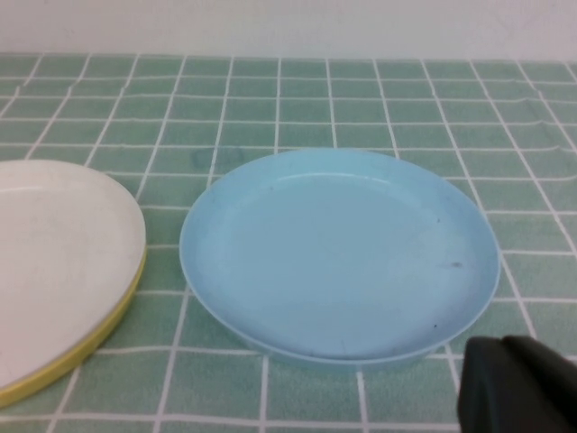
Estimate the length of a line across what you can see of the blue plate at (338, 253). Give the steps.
True size ≈ 18.7 cm
Opposite edges: (179, 241), (500, 271)
Size in the image = √((500 − 179)² + (271 − 241)²) = 322 px
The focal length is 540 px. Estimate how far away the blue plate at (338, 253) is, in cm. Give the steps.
Distance = focal length × true size ÷ size in the image = 540 × 18.7 ÷ 322 = 31.4 cm
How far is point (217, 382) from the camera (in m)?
0.28
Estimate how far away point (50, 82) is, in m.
0.50
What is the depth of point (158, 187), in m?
0.39
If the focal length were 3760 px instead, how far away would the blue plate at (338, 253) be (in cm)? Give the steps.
Distance = focal length × true size ÷ size in the image = 3760 × 18.7 ÷ 322 = 218.4 cm
